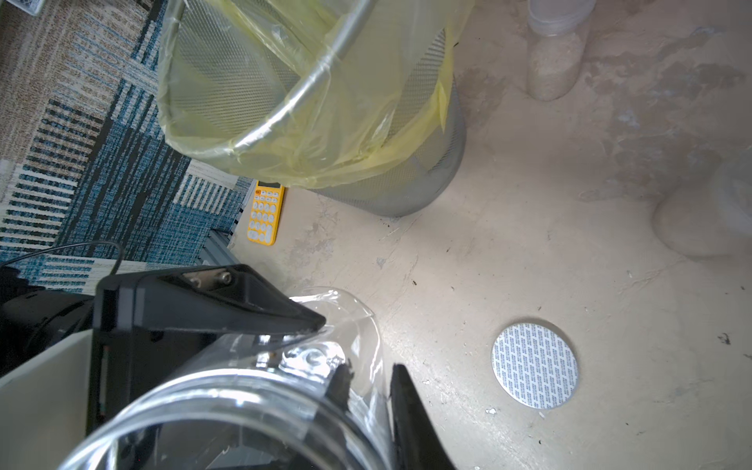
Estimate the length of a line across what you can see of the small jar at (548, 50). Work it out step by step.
Actual span ≈ 5.8 cm
Edge pixels: (527, 50), (584, 50)
Apparent span = 584 - 527 = 57 px
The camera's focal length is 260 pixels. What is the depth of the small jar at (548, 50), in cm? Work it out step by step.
Distance = focal length * actual span / apparent span = 260 * 5.8 / 57 = 26.5 cm
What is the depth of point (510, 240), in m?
0.34
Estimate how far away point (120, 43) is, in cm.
42.7
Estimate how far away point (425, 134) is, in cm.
24.7
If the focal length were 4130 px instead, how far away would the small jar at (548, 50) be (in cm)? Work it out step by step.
Distance = focal length * actual span / apparent span = 4130 * 5.8 / 57 = 420.2 cm
